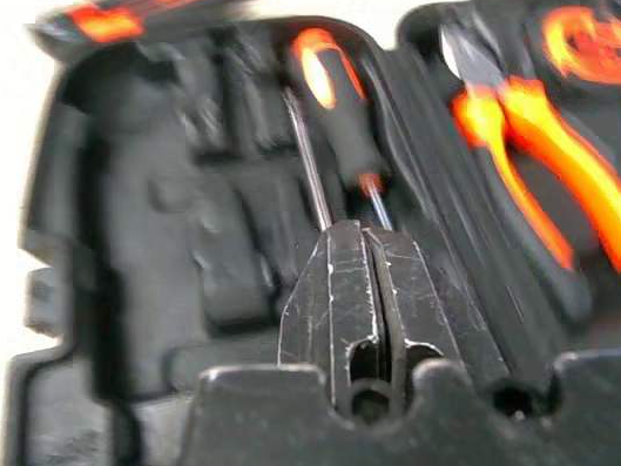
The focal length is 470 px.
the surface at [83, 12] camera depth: 21.7cm
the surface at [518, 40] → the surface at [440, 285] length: 17.7cm
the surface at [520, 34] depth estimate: 20.3cm
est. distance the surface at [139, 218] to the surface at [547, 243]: 14.2cm
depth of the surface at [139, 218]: 16.9cm
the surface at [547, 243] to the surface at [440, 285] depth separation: 7.8cm
